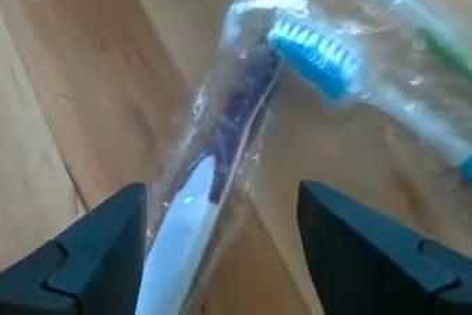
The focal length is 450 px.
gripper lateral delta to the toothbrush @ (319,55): 1 inch to the right
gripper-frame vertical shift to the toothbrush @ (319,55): 1 inch up
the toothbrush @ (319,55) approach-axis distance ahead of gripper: 1 inch
